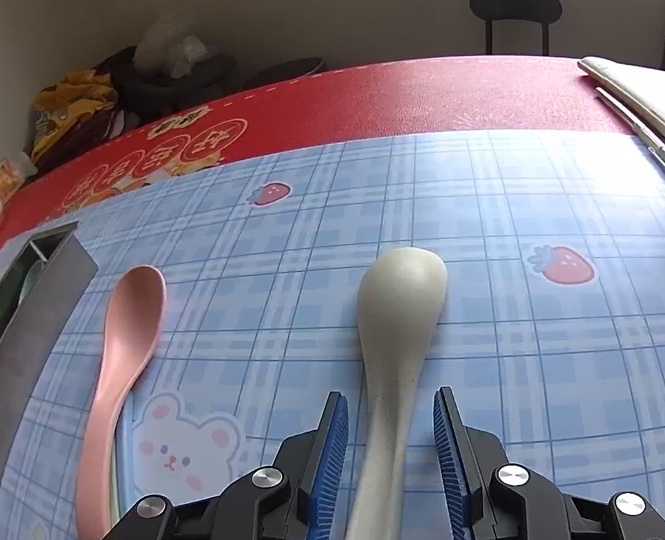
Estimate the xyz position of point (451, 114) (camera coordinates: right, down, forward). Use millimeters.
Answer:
(88, -124, 276)

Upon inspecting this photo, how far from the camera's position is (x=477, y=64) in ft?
1.154

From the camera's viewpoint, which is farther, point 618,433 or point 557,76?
point 557,76

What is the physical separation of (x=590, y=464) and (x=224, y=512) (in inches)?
4.33

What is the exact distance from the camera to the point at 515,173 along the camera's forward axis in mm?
205

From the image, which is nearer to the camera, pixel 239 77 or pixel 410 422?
pixel 410 422

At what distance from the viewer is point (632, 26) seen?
0.721 meters

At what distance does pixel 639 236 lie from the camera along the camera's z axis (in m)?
0.149

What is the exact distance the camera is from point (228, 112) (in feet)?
1.367

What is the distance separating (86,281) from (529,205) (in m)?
0.297

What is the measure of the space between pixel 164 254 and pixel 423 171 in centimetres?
17.3

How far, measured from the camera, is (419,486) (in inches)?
4.21

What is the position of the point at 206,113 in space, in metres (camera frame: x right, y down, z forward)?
(-0.162, -0.197, 0.442)

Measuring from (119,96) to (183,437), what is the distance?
104.0 cm

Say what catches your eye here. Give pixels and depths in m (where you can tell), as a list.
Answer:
- pink spoon (123,372): 0.164 m
- white spoon (395,372): 0.129 m
- tray (14,360)

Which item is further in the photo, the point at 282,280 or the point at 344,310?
the point at 282,280

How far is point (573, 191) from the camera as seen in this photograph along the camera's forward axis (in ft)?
0.599

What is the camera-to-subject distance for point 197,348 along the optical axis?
0.175 m
